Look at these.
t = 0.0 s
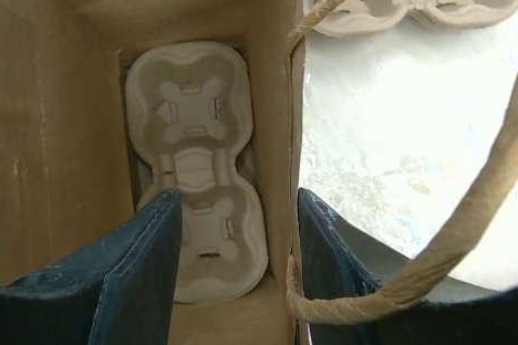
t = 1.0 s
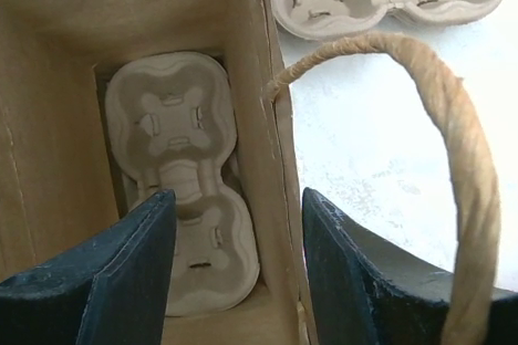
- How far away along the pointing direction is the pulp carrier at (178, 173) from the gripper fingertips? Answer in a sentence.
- Only counting the approach direction, the pulp carrier at (178, 173) is forward of the fingertip plane by 140 mm.
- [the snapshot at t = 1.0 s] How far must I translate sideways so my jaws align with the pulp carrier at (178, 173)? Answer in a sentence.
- I need to move sideways to line up with the pulp carrier at (178, 173), and the move is 53 mm left.
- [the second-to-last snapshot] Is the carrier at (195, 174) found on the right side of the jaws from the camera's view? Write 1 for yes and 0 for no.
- 0
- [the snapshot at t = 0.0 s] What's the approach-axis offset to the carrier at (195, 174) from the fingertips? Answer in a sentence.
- Along where the gripper points, the separation between its tips and the carrier at (195, 174) is 134 mm.
